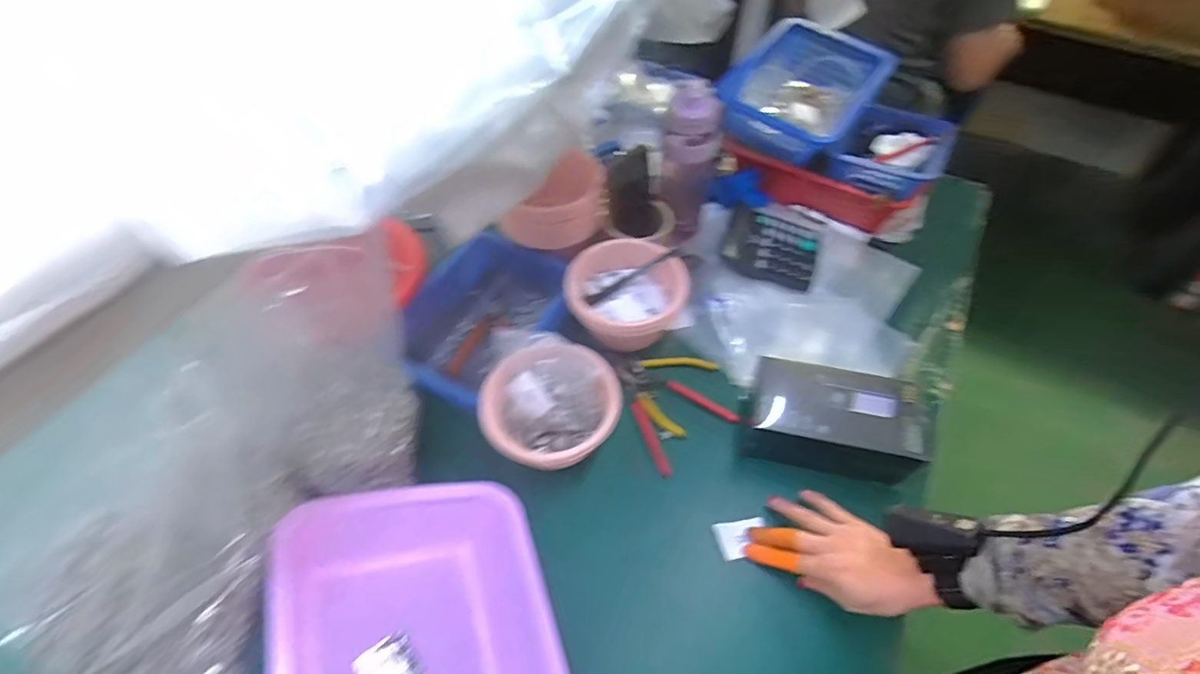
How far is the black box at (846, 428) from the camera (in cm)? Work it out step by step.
Endpoints: (742, 409), (931, 443)
True span ≈ 23.0 cm
Span in pixels = sqrt((931 - 742)^2 + (443 - 409)^2) = 192 px
Focal length ≈ 540 px
Depth = focal length * true span / span in pixels = 540 * 23.0 / 192 = 64.7 cm
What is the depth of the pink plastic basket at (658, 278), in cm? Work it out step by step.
Endpoints: (562, 291), (690, 291)
True span ≈ 17.6 cm
Span in pixels = 690 - 562 = 128 px
Depth = focal length * true span / span in pixels = 540 * 17.6 / 128 = 74.2 cm
